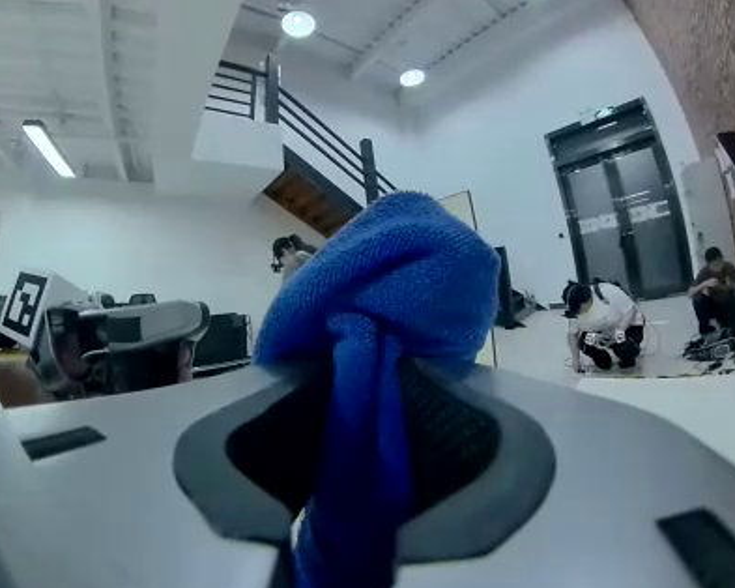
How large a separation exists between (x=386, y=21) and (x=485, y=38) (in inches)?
90.54

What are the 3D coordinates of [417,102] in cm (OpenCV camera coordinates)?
(133.3, -485.0, 603.9)

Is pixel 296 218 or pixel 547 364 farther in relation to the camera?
pixel 296 218

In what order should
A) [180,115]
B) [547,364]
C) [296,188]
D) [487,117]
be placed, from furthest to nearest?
[487,117] > [296,188] > [547,364] > [180,115]

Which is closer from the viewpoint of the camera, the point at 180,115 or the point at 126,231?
the point at 180,115

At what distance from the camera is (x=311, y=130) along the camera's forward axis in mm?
3499

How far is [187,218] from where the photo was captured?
3.621m

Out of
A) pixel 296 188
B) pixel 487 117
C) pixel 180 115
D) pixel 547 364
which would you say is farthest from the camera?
pixel 487 117

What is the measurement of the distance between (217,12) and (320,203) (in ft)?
10.993

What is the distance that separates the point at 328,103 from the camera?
5013 mm

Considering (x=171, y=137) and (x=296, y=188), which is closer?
(x=171, y=137)

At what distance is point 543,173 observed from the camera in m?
4.416

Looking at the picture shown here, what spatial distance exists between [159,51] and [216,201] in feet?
10.068

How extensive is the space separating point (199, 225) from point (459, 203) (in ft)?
11.795

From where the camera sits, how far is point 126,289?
10.490ft

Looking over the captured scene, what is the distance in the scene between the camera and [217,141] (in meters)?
2.577

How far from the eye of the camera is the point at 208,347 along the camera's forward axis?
354.7 centimetres

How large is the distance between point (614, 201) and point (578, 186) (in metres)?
0.685

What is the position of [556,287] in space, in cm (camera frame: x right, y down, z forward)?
(349.0, 3.2, 474.1)

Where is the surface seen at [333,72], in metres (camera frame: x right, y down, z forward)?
(-0.798, -4.927, 5.036)

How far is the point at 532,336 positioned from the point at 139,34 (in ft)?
17.450

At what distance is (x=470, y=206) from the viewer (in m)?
2.411

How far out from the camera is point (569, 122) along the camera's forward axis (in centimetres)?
376.9
